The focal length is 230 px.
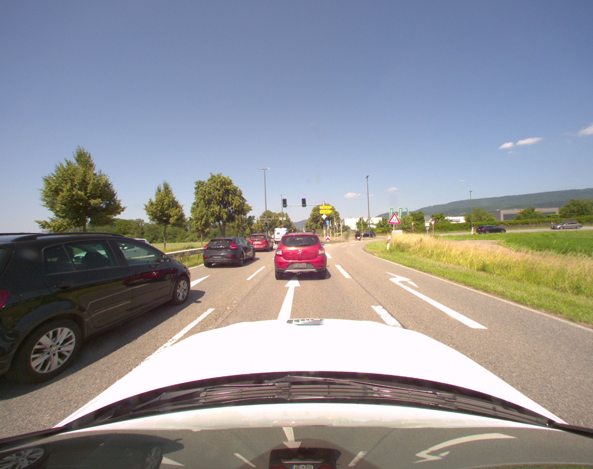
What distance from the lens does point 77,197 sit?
823 inches

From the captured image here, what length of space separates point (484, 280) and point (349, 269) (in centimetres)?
433

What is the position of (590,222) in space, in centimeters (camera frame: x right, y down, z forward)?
(6843, -279, 5141)

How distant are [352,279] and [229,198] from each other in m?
51.3

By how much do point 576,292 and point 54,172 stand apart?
33183 mm

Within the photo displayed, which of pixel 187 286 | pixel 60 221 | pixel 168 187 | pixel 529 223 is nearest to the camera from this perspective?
pixel 187 286

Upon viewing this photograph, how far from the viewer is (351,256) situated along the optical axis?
13.8 m

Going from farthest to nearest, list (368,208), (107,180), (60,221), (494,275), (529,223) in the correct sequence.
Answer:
(529,223)
(368,208)
(107,180)
(60,221)
(494,275)

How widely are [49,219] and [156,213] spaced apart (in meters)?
12.2

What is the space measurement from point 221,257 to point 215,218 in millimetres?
46628

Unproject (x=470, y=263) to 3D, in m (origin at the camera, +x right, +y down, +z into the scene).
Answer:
(7.10, 1.18, 9.14)

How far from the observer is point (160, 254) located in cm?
470

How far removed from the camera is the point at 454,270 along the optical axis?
328 inches

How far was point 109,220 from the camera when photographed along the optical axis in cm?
2298

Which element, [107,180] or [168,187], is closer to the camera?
[107,180]

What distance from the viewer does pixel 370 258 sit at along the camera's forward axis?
13.0m

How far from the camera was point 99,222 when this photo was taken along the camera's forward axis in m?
22.9

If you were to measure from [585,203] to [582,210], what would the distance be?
1.93m

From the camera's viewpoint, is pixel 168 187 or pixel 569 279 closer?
pixel 569 279

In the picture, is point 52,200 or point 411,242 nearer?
point 411,242

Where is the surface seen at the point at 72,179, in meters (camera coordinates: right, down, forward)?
(-20.64, -4.97, 21.55)

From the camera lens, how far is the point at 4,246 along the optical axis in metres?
2.43

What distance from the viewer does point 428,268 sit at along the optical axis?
8.50 meters
